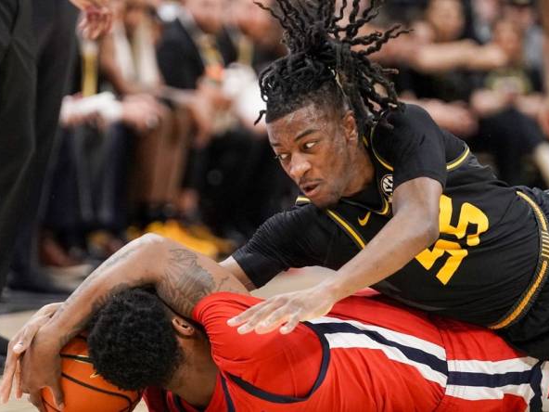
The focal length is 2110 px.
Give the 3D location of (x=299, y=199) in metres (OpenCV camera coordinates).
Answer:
(0.08, -0.02, 6.70)

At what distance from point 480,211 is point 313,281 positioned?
6.43 m

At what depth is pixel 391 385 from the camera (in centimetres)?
579

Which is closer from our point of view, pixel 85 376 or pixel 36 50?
pixel 85 376

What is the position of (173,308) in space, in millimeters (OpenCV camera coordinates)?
(-277, 282, 5818)

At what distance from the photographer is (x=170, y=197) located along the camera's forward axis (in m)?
15.2

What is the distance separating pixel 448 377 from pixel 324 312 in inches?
30.8

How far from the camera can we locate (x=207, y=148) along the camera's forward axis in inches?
648

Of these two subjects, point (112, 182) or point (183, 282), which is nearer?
point (183, 282)

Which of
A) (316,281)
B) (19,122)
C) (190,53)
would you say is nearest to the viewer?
(19,122)

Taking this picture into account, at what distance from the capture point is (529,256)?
625 centimetres

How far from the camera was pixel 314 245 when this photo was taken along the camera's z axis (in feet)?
21.3

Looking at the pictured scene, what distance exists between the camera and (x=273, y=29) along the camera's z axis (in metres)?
17.6

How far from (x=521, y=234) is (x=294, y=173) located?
2.65 feet

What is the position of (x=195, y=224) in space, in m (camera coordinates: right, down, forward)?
(-0.59, 0.13, 15.68)

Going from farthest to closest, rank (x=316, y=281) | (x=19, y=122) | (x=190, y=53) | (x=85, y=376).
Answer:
(x=190, y=53), (x=316, y=281), (x=19, y=122), (x=85, y=376)

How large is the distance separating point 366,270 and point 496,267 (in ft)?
2.67

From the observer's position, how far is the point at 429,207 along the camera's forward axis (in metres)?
5.69

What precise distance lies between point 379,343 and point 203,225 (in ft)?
34.2

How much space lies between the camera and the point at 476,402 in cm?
598

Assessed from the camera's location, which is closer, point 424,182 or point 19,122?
point 424,182

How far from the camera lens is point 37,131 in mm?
8576

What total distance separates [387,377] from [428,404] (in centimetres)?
18
